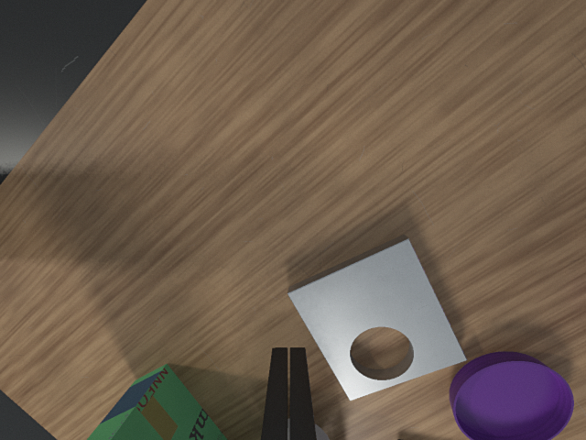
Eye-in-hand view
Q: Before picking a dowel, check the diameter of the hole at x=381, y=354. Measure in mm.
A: 41
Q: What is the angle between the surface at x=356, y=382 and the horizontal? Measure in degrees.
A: 0
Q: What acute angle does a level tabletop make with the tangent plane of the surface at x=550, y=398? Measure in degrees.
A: 0
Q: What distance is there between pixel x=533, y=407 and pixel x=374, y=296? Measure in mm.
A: 137
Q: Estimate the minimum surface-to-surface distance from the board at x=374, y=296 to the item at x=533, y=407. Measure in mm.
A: 9
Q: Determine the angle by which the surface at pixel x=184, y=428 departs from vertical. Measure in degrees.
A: 0
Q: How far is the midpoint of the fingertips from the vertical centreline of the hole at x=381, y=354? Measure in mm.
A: 65
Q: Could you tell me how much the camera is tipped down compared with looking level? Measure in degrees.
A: 75
